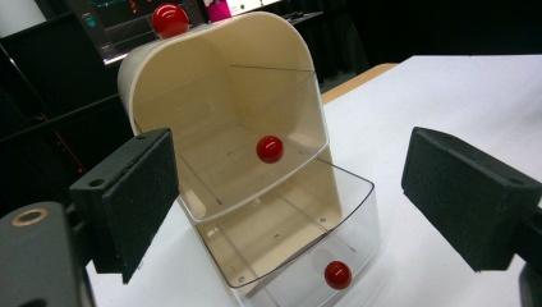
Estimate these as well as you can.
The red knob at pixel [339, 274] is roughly 1.6 centimetres across.
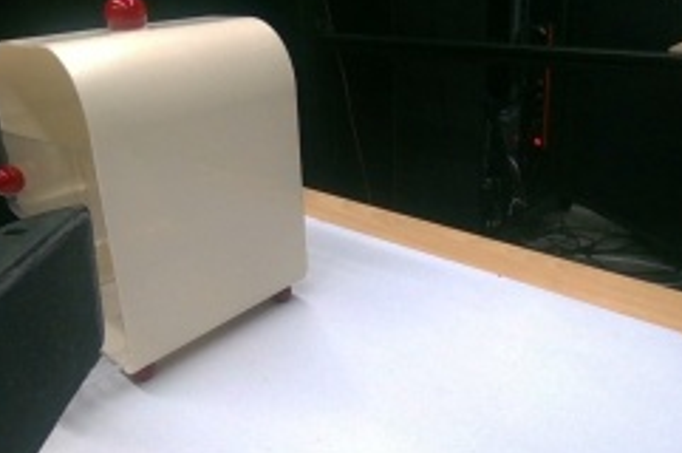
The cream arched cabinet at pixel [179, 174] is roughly 18.7 centimetres across.
